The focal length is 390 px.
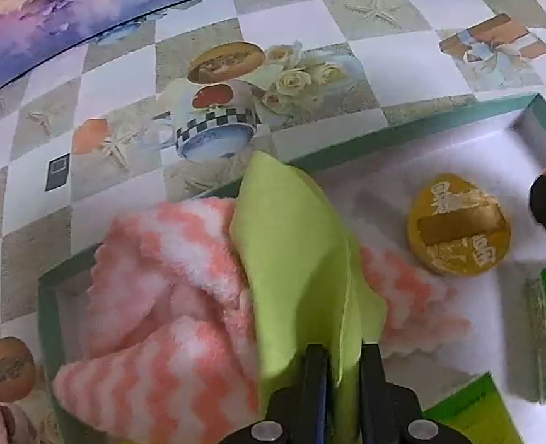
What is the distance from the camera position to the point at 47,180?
23.4 centimetres

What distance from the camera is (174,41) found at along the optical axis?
270 millimetres

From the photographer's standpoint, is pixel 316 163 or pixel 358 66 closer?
pixel 316 163

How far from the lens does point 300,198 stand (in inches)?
4.77

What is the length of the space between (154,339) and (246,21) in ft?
0.78

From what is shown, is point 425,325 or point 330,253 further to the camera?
point 425,325

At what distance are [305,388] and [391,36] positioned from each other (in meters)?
0.24

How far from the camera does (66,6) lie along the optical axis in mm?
269

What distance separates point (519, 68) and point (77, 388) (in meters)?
0.33

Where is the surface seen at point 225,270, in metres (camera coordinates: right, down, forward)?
(-0.014, 0.014, 0.115)

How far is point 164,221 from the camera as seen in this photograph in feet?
0.40

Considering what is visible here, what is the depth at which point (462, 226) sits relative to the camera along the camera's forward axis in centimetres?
16.1

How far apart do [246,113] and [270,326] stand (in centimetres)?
15.4

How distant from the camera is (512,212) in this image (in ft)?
0.58

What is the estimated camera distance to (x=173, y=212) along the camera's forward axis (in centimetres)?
12.4

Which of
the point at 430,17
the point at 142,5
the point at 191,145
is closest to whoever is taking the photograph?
the point at 191,145

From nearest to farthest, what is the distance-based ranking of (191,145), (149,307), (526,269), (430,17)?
1. (149,307)
2. (526,269)
3. (191,145)
4. (430,17)

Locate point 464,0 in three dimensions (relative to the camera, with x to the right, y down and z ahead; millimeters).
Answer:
(149, -190, 257)

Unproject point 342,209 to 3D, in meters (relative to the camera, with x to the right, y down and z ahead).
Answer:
(0.034, -0.007, 0.190)

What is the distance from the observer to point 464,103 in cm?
21.4

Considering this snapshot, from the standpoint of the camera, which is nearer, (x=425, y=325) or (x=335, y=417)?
(x=335, y=417)

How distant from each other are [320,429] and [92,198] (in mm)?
198

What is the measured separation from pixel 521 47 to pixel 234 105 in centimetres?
21.9
